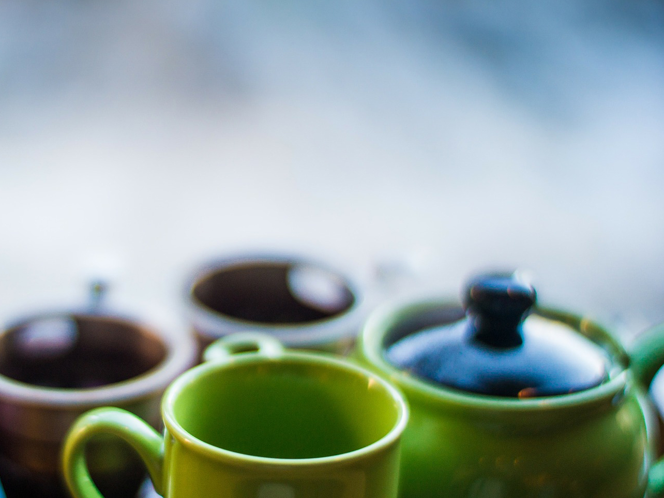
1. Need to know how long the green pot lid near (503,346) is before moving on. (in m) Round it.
Around 0.08 meters, longest side.
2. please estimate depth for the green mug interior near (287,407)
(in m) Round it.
The green mug interior near (287,407) sits about 0.44 meters away.
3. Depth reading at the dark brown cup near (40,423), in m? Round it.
Estimated at 0.45 meters.
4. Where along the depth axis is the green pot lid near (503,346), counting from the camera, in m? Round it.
The camera is 0.44 meters from the green pot lid near (503,346).
